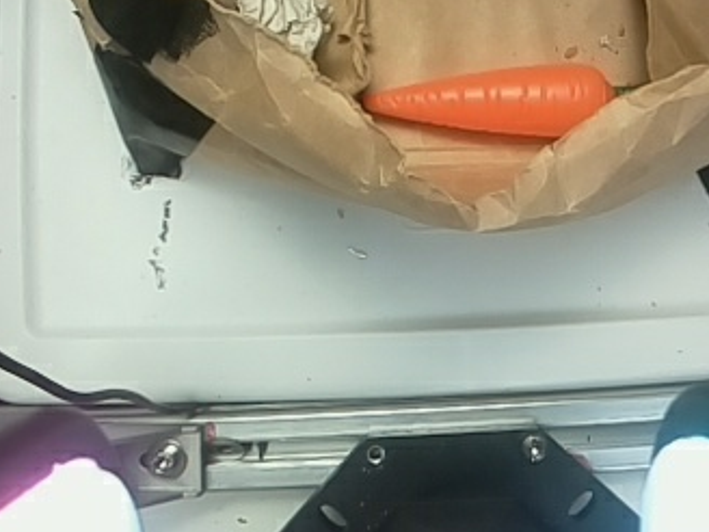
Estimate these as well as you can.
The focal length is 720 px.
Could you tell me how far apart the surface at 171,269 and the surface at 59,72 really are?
I get 9.6 centimetres.
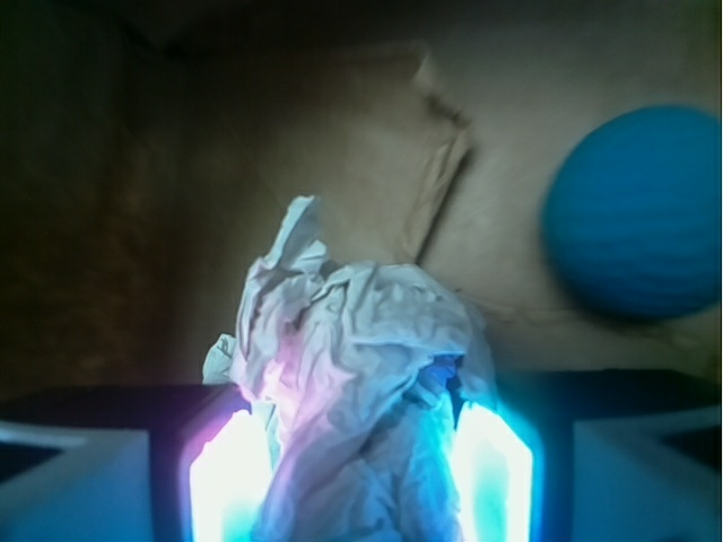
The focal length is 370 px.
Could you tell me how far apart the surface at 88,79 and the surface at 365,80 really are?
I get 7.3 centimetres.
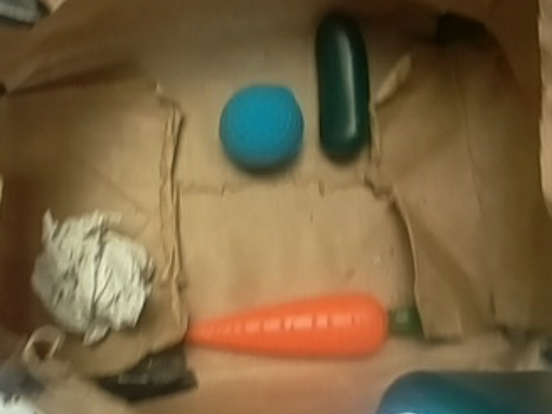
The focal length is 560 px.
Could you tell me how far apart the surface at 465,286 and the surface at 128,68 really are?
I get 20.1 centimetres.
